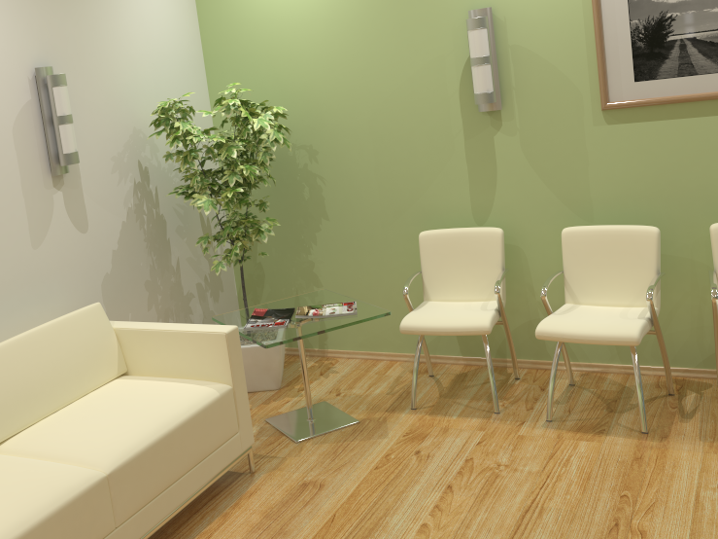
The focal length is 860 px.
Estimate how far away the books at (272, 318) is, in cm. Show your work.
Endpoints: (248, 319), (293, 315)
Real size ≈ 24.0 cm
Apparent size = sqrt((293 - 248)^2 + (319 - 315)^2) = 45 px
Depth = focal length * real size / apparent size = 860 * 24.0 / 45 = 458.7 cm
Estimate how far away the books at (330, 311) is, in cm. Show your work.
Endpoints: (295, 313), (357, 307)
Real size ≈ 33.3 cm
Apparent size = sqrt((357 - 295)^2 + (313 - 307)^2) = 62 px
Depth = focal length * real size / apparent size = 860 * 33.3 / 62 = 461.9 cm
